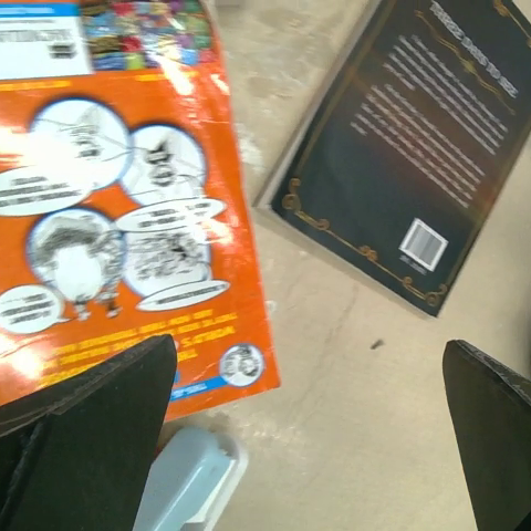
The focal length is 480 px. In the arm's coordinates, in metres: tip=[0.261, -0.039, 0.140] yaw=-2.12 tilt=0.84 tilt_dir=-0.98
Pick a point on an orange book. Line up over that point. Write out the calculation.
Orange book: pixel (101, 210)
Spot straight below the gripper: (229, 297)
Error right in the image: about -0.057 m
Error up in the image: about 0.044 m
Image right, in the arm's axes = (cos(yaw), sin(yaw)) = (cos(-2.12), sin(-2.12)) = (-0.522, -0.853)
Image up, in the arm's axes = (-sin(yaw), cos(yaw)) = (0.853, -0.522)
Move = error right * image right + error up * image up = -0.057 * (-0.522, -0.853) + 0.044 * (0.853, -0.522) = (0.067, 0.026) m
Goal = tip + move = (0.261, -0.039) + (0.067, 0.026) = (0.328, -0.013) m
Length of the move = sqrt(0.067^2 + 0.026^2) = 0.072 m
Lined up to begin with (within 0.02 m)? 0.072 >= 0.02, so no
